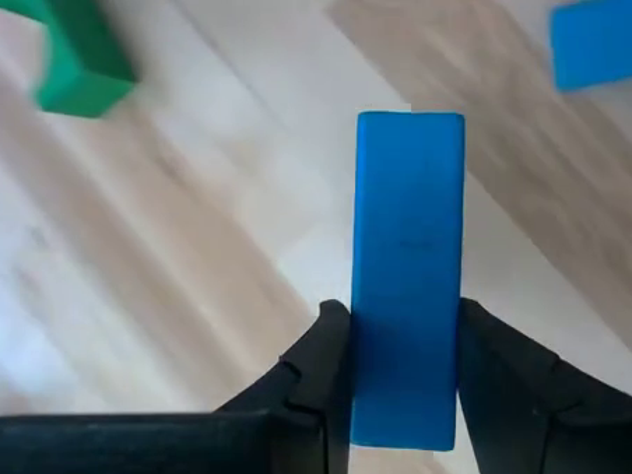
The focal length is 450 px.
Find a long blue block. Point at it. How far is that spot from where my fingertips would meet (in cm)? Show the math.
Where the fingertips would meet: at (401, 327), depth ≈ 11.0 cm
Long blue block: at (408, 178), depth ≈ 9.9 cm
Forward = object depth − fingertip depth = 9.9 − 11.0 = -1.1 cm
Right of the fingertips ≈ 0.1 cm
Down from the fingertips ≈ -3.4 cm
Straight-line distance = √(forward² + right² + down²) = √((-1.1)² + 0.1² + (-3.4)²) = 3.6 cm
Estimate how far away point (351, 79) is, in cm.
17.4
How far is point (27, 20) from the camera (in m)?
0.21
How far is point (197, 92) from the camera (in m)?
0.19
